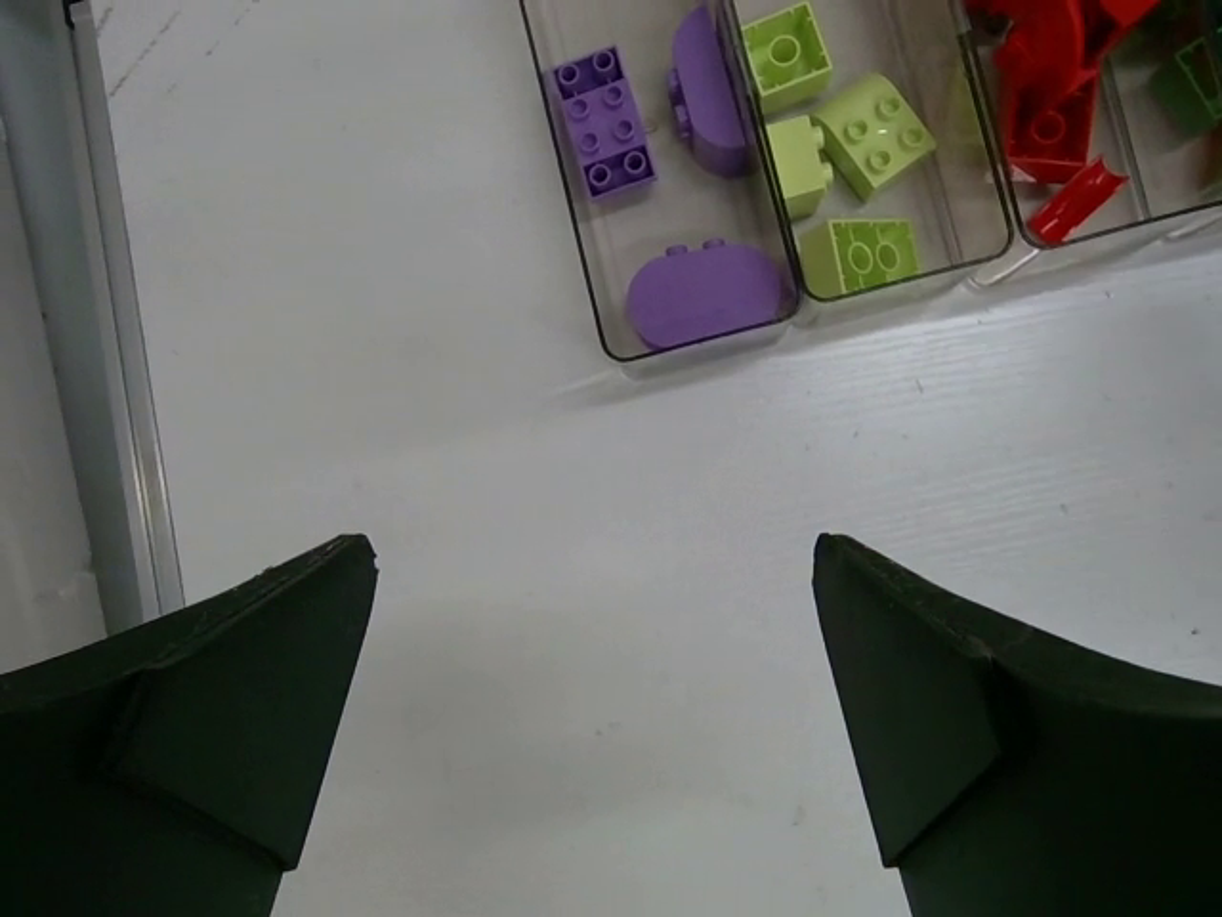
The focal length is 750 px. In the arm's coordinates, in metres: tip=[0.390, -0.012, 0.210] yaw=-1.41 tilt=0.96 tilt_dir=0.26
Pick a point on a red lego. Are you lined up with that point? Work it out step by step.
Red lego: at (1093, 186)
Where the gripper would land, going straight down: (662, 532)
Gap right in the picture: about 0.179 m
Gap up in the picture: about 0.139 m
Picture right, in the arm's axes = (cos(yaw), sin(yaw)) = (cos(-1.41), sin(-1.41)) = (0.160, -0.987)
Picture up, in the arm's axes = (-sin(yaw), cos(yaw)) = (0.987, 0.160)
Move = gap right * picture right + gap up * picture up = 0.179 * (0.160, -0.987) + 0.139 * (0.987, 0.160) = (0.166, -0.154) m
Target = tip + move = (0.390, -0.012) + (0.166, -0.154) = (0.556, -0.166) m
Length of the move = sqrt(0.166^2 + (-0.154)^2) = 0.226 m
Lined up (within 0.02 m)? 0.226 >= 0.02, so no
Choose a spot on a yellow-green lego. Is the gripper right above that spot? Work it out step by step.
Yellow-green lego: at (875, 134)
Where the gripper would land, going straight down: (662, 532)
Gap right in the picture: about 0.092 m
Gap up in the picture: about 0.164 m
Picture right, in the arm's axes = (cos(yaw), sin(yaw)) = (cos(-1.41), sin(-1.41)) = (0.160, -0.987)
Picture up, in the arm's axes = (-sin(yaw), cos(yaw)) = (0.987, 0.160)
Move = gap right * picture right + gap up * picture up = 0.092 * (0.160, -0.987) + 0.164 * (0.987, 0.160) = (0.177, -0.065) m
Target = tip + move = (0.390, -0.012) + (0.177, -0.065) = (0.567, -0.077) m
Length of the move = sqrt(0.177^2 + (-0.065)^2) = 0.189 m
Lined up (within 0.02 m)? 0.189 >= 0.02, so no
